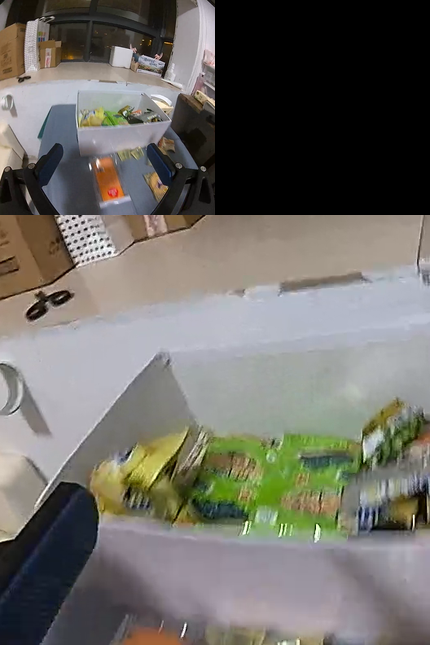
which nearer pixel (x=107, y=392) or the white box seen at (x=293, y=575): the white box seen at (x=293, y=575)
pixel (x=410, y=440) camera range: 38.1 centimeters
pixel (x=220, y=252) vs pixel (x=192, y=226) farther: pixel (x=192, y=226)
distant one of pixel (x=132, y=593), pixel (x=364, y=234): pixel (x=364, y=234)
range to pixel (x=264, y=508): 37.0 centimeters
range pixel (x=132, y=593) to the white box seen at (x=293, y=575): 16.9 centimeters
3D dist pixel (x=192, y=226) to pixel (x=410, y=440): 63.5 centimeters
